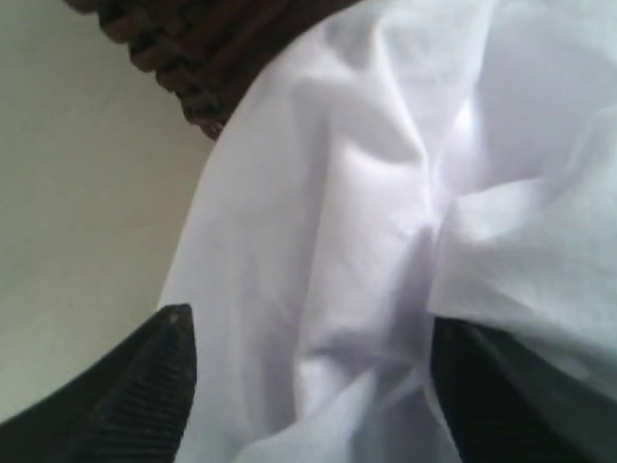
Determine whether point 535,402 is positioned at a distance of less than 10 cm from the camera. Yes.
Which sits in front relative to the camera, point 16,184 or point 580,406? Point 580,406.
How far from the camera would you say point 21,124 is? 25.1 cm.
Work out whether point 368,304 or point 7,151 is the more distant one. Point 7,151.
So how far away from us is point 190,328 in this picture? 11.1 cm.
Determine the distance from point 190,328 to point 7,151. 19.6 cm.
Taking depth into account, what's the distance between point 16,184 and point 535,402? 24.8 cm.
From point 21,124, how far is point 368,304? 22.4 cm.
